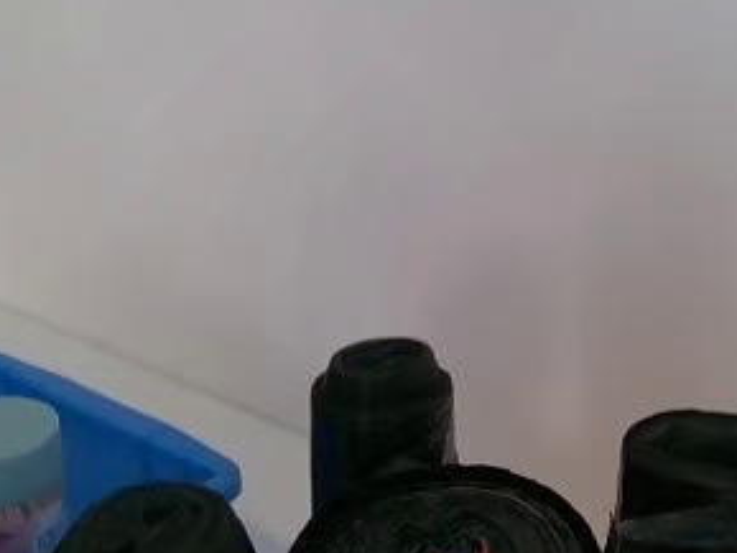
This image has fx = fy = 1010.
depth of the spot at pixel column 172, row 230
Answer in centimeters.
57.2 centimeters.
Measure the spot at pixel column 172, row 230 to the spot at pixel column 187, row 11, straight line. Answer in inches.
4.9 inches.
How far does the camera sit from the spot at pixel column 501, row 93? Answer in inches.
16.5 inches.
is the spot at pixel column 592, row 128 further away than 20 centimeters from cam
Yes.
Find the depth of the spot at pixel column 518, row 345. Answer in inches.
17.7 inches.
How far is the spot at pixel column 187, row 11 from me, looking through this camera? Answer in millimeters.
514 millimeters.
